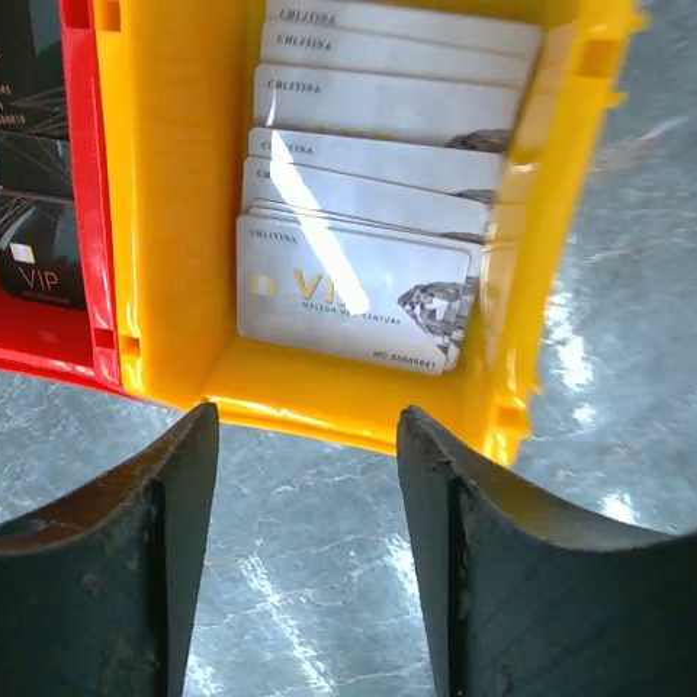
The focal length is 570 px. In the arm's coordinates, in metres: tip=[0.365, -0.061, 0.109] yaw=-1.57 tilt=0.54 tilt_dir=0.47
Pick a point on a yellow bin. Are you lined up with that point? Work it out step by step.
Yellow bin: at (179, 61)
Spot straight below the gripper: (360, 317)
Offset right in the picture ≈ -0.045 m
Offset up in the picture ≈ 0.087 m
Picture right, in the arm's axes = (cos(yaw), sin(yaw)) = (cos(-1.57), sin(-1.57)) = (0.001, -1.000)
Picture up, in the arm's axes = (-sin(yaw), cos(yaw)) = (1.000, 0.001)
Move = offset right × picture right + offset up × picture up = -0.045 × (0.001, -1.000) + 0.087 × (1.000, 0.001) = (0.087, 0.045) m
New position = tip + move = (0.365, -0.061) + (0.087, 0.045) = (0.452, -0.016) m
Distance to move = √(0.087² + 0.045²) = 0.098 m
Lined up (within 0.02 m)? 0.098 ≥ 0.02, so no
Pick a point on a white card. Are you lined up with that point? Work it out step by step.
White card: at (447, 170)
Spot straight below the gripper: (360, 317)
Offset right in the picture ≈ 0.029 m
Offset up in the picture ≈ 0.055 m
Picture right, in the arm's axes = (cos(yaw), sin(yaw)) = (cos(-1.57), sin(-1.57)) = (0.001, -1.000)
Picture up, in the arm's axes = (-sin(yaw), cos(yaw)) = (1.000, 0.001)
Move = offset right × picture right + offset up × picture up = 0.029 × (0.001, -1.000) + 0.055 × (1.000, 0.001) = (0.055, -0.029) m
New position = tip + move = (0.365, -0.061) + (0.055, -0.029) = (0.420, -0.090) m
Distance to move = √(0.055² + (-0.029)²) = 0.062 m
Lined up (within 0.02 m)? 0.062 ≥ 0.02, so no
